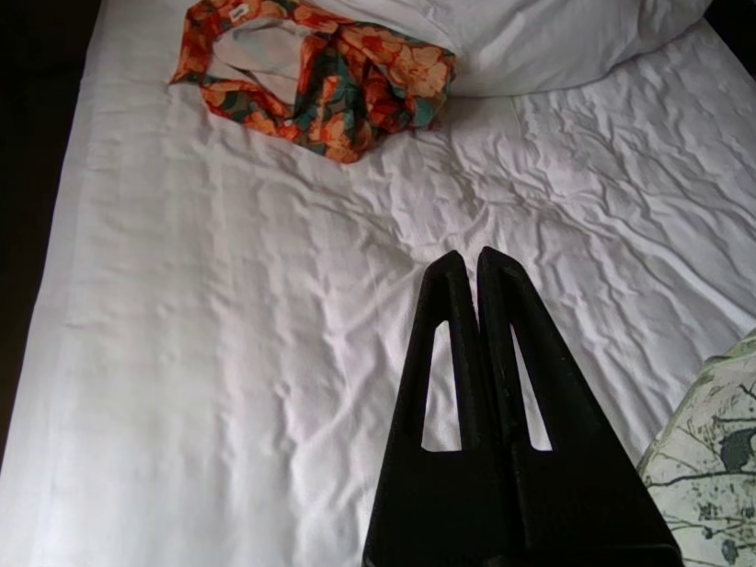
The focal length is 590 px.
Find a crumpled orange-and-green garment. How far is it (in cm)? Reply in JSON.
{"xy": [317, 69], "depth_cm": 85.5}
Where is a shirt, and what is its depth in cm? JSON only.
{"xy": [358, 82], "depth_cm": 85.3}
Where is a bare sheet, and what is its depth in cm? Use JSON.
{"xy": [244, 328], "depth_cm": 71.4}
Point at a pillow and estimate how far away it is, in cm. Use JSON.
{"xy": [529, 13], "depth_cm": 91.3}
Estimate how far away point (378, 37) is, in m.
0.896
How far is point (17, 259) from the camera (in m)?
1.463
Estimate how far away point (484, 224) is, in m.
0.834
